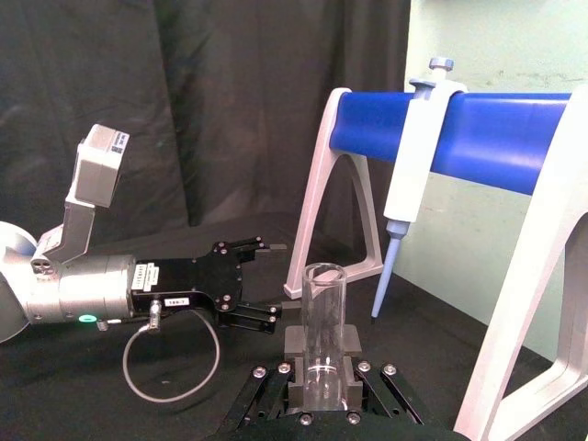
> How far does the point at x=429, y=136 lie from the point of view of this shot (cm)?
29.7 centimetres
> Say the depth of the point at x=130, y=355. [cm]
40.4 centimetres
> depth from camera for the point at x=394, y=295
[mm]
518 millimetres
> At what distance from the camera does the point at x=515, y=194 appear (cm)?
66.8 centimetres
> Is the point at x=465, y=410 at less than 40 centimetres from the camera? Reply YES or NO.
YES
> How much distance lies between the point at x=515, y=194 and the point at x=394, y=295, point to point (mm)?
345 millimetres
